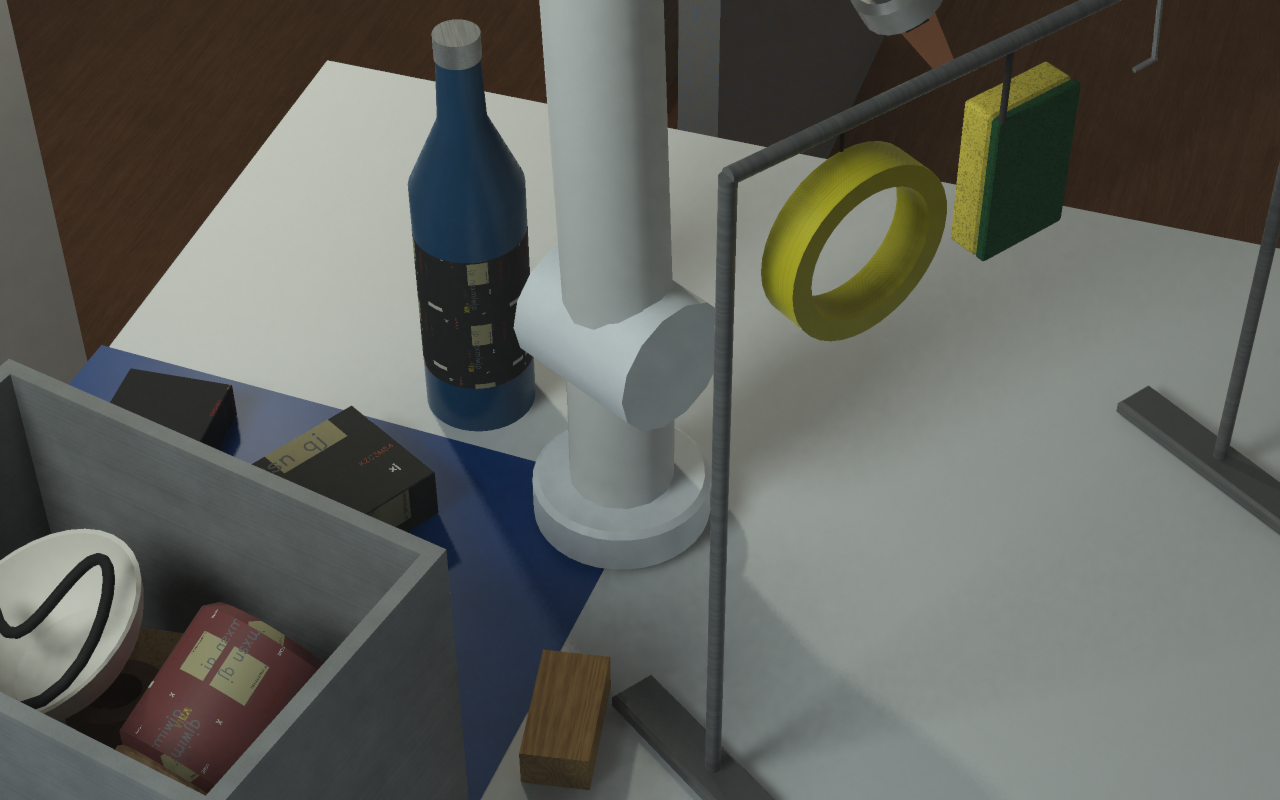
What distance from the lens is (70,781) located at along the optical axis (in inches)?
45.16

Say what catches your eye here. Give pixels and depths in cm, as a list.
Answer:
- sponge (1014, 161): 121.5 cm
- bowl (68, 618): 130.3 cm

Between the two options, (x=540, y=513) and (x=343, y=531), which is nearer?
(x=343, y=531)

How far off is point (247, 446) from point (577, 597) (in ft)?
0.879

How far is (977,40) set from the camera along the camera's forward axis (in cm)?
356.7

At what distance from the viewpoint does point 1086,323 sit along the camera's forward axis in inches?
66.24

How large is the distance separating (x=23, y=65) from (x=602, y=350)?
2.375 meters

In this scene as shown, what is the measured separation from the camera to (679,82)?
2.637 metres

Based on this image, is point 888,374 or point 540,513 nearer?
point 540,513

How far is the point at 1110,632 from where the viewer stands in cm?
146.6

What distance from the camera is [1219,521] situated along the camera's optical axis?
1.536 m

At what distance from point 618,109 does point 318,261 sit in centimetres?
51.6

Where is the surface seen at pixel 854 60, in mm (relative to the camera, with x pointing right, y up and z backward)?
(311, 492, -3376)

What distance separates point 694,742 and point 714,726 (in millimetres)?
50

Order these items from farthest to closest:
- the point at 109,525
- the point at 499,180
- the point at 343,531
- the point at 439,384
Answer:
1. the point at 439,384
2. the point at 499,180
3. the point at 109,525
4. the point at 343,531

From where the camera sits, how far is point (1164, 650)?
1455 millimetres

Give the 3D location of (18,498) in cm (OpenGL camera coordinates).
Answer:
(-36.5, -5.8, -136.8)

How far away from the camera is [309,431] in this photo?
1.547 m
